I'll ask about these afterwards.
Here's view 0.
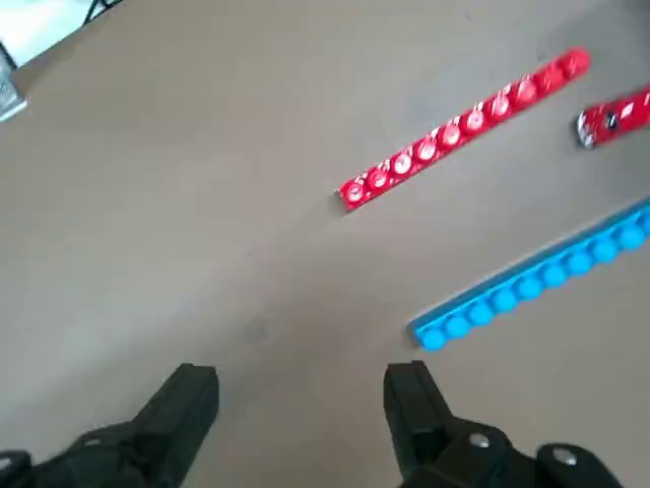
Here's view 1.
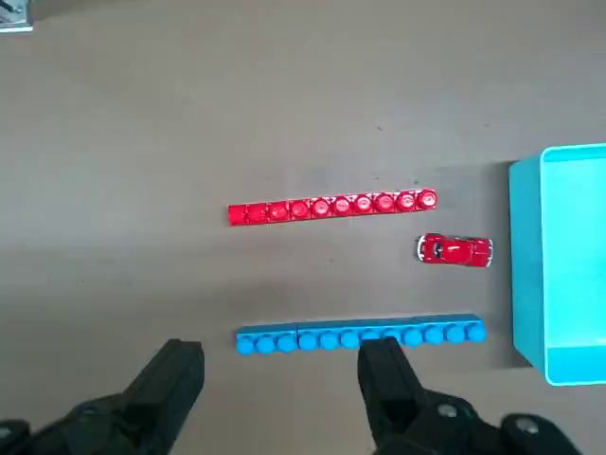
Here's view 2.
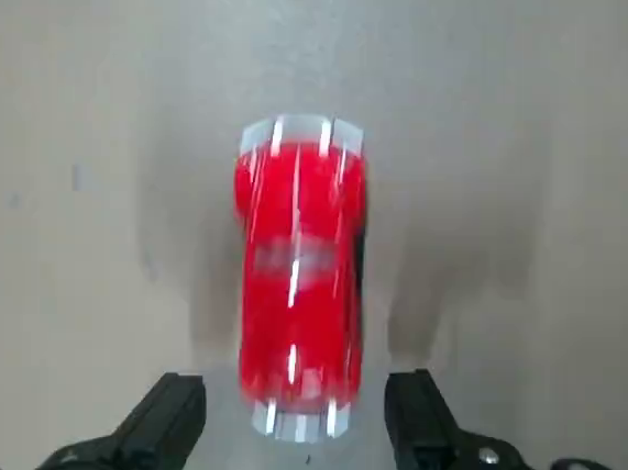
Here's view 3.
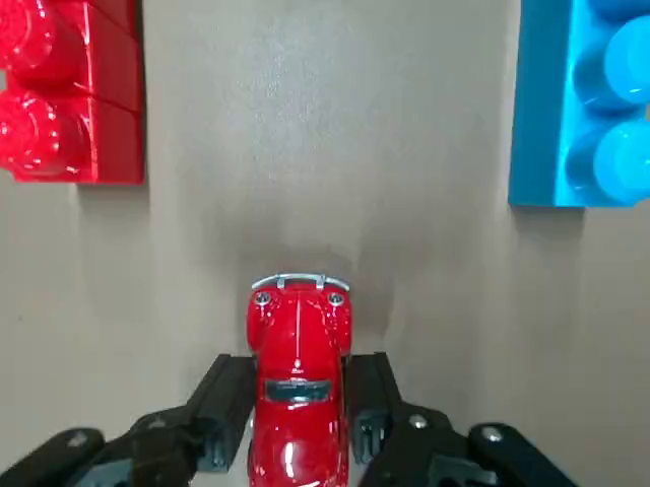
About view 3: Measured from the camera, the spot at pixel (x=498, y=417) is 196 millimeters away.
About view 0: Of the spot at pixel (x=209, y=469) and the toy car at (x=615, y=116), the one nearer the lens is the toy car at (x=615, y=116).
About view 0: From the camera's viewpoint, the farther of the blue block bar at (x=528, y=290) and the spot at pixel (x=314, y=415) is the spot at pixel (x=314, y=415).
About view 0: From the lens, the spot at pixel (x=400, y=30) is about 481 millimeters away.
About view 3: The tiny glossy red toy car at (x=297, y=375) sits 130 millimeters from the camera.
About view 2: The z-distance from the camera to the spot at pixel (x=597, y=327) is 163 millimeters.
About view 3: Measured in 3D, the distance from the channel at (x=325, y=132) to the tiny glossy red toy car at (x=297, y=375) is 107 millimeters.
